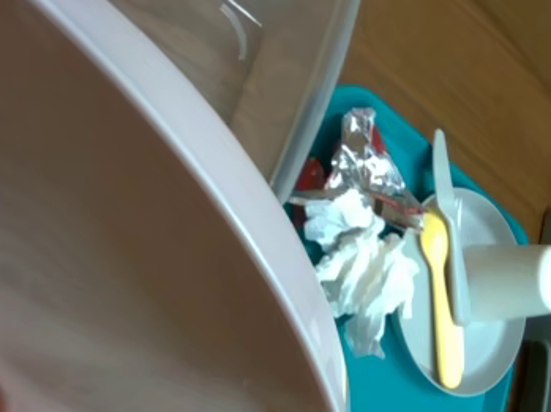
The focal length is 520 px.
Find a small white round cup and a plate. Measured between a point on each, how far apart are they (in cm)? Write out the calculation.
Small white round cup: pixel (521, 281), depth ≈ 43.3 cm
Plate: pixel (493, 338), depth ≈ 50.4 cm
Difference across the image ≈ 5.9 cm
Depth difference = 50.4 − 43.3 = 7.1 cm
Straight-line distance = √(difference across the image² + depth difference²) = √(5.9² + 7.1²) = 9.2 cm
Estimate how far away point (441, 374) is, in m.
0.439
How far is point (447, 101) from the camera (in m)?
0.502
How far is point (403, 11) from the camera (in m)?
0.473
